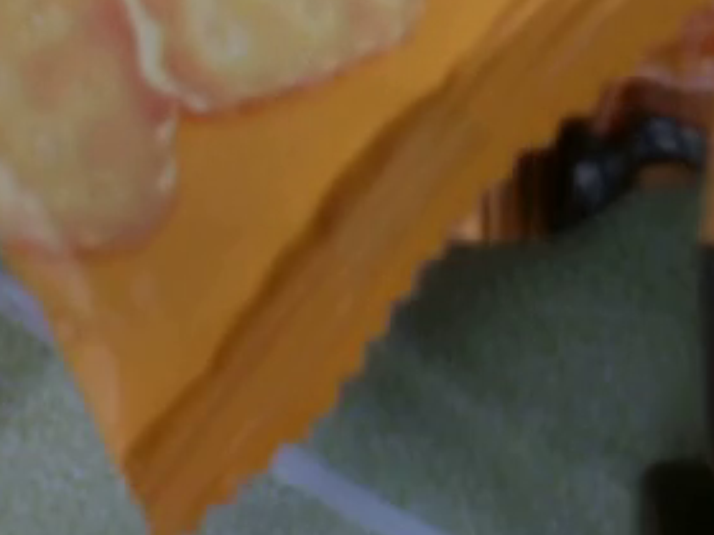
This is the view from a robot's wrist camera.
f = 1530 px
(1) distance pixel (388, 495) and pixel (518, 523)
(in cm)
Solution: 1.1 centimeters.
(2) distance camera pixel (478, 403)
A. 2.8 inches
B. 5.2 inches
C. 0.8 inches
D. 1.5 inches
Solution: B
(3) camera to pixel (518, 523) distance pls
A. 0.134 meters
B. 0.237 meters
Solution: A
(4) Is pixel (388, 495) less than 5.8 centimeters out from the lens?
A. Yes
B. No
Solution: B
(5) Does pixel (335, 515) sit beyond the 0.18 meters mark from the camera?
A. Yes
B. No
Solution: B
